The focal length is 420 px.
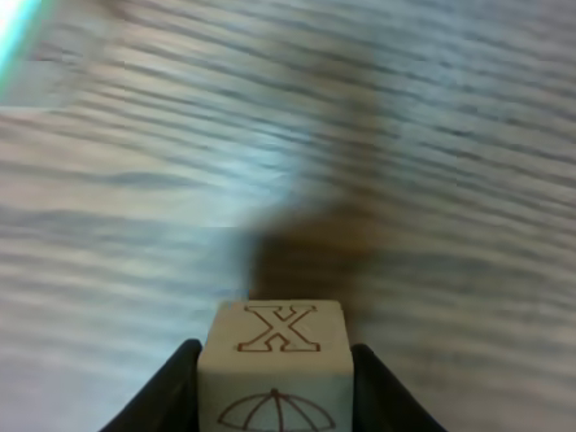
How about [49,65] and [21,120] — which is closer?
[49,65]

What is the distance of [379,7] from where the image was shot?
0.101 meters

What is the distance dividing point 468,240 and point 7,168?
0.427ft

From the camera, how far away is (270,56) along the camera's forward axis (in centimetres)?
10.6

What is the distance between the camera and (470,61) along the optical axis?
0.333 ft

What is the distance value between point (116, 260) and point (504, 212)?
108 mm

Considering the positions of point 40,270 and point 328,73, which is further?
point 40,270

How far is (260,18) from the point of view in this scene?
10.4 centimetres

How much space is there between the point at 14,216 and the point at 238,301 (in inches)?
2.76

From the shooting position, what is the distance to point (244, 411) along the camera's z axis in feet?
0.272

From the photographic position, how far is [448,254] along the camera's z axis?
113mm

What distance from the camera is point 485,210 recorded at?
4.30 inches

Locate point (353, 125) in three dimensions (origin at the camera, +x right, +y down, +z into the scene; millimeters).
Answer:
(17, -23, 107)

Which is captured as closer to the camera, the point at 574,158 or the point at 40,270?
the point at 574,158

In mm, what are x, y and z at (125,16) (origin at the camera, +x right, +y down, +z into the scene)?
(-42, -51, 107)

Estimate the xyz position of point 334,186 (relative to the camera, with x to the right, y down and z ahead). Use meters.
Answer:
(0.012, -0.008, 0.111)

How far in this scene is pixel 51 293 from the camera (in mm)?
127

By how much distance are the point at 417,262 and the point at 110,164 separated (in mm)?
88

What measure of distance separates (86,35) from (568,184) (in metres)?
0.124

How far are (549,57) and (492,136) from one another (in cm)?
2.2

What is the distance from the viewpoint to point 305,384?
0.082 m
